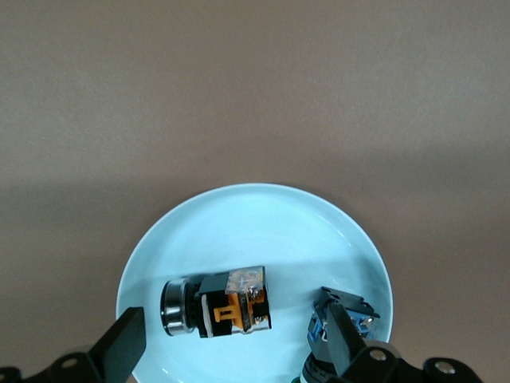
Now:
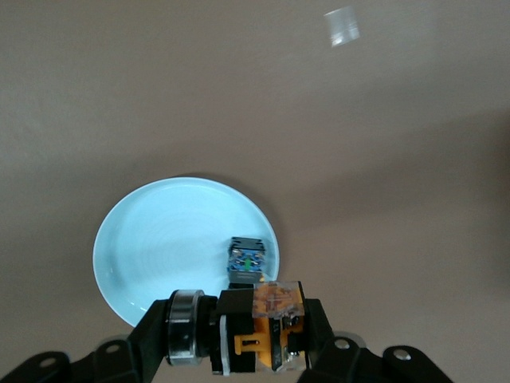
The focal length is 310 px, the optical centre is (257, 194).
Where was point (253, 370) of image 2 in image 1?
moved
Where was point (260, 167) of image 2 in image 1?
[382, 190]
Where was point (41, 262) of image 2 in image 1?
[45, 276]
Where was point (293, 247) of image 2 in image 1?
[406, 317]
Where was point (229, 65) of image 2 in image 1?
[368, 40]
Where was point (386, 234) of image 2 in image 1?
out of view
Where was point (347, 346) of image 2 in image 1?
on the gripper
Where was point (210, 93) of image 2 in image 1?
[335, 74]
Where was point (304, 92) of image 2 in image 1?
[465, 94]
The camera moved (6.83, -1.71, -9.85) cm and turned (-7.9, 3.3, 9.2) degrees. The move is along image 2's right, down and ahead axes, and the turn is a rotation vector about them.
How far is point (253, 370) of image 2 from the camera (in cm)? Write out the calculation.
Same point in image 1: it moved, so can't triangulate
Depth ~ 13.6 cm
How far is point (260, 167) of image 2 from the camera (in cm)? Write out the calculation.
Same point in image 1: (382, 190)
Lens distortion: small
Corrected for the turn = (382, 190) rotated by (7.9, -3.3, -9.2) degrees = (358, 129)
Disparity in x = 358 - 260 = 98 px
Pixels from centre = 358 - 257 = 101 px
Depth = (focal length * move right - pixels from centre * move ahead) / disparity = (310 * 6.83 - 101 * (-9.85)) / 98 = (2117.3 - (-994.85)) / 98 = 3112.15 / 98 = 31.8 cm
